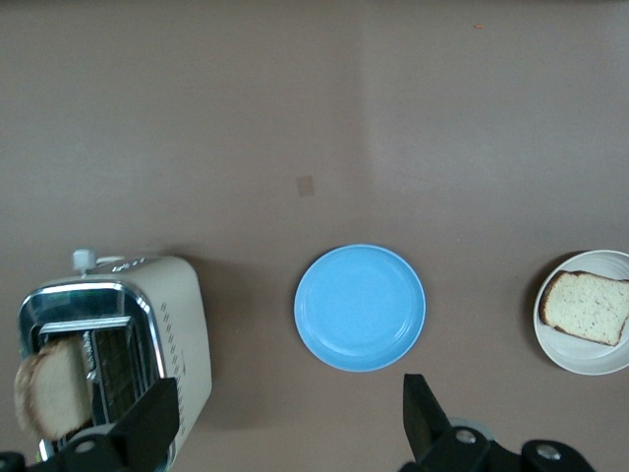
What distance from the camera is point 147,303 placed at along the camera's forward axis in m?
0.418

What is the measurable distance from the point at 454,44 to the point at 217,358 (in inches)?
23.62

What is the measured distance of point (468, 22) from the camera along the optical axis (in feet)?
1.806

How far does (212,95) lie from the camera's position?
0.561 metres

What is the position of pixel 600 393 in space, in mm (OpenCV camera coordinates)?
(463, 251, 618)

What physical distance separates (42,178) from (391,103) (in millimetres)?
539

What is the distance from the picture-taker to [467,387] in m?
0.616

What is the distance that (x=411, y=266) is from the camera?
57.8 centimetres

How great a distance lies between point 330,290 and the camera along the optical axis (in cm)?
58.9

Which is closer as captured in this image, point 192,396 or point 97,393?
point 97,393

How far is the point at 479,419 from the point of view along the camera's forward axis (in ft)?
2.043

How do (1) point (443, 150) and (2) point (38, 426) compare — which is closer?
(2) point (38, 426)

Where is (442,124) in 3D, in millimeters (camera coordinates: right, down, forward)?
(187, -173, 568)

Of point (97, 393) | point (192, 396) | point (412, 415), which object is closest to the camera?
point (412, 415)

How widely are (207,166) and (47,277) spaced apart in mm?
309

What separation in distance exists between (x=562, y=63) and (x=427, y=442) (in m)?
0.638

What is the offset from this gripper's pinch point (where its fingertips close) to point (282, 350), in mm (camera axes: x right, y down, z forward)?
(-46, 114, 443)

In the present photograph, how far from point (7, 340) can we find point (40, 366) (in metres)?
0.302

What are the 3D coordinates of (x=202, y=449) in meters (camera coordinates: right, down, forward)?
(-0.191, 0.348, 0.628)

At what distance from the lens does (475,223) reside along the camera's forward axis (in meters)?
0.585

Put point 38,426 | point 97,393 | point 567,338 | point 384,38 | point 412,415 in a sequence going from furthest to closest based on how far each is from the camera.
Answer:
1. point 567,338
2. point 384,38
3. point 97,393
4. point 38,426
5. point 412,415

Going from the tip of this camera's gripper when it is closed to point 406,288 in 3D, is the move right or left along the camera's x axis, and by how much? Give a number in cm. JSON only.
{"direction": "right", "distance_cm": 14.7}

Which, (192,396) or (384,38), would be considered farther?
(384,38)

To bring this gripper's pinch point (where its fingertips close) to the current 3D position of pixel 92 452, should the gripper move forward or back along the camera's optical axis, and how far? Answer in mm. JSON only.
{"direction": "back", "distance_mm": 64}

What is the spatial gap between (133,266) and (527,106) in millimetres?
603

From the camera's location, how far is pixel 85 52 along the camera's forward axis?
0.553 metres

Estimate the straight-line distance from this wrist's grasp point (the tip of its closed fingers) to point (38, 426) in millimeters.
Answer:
374
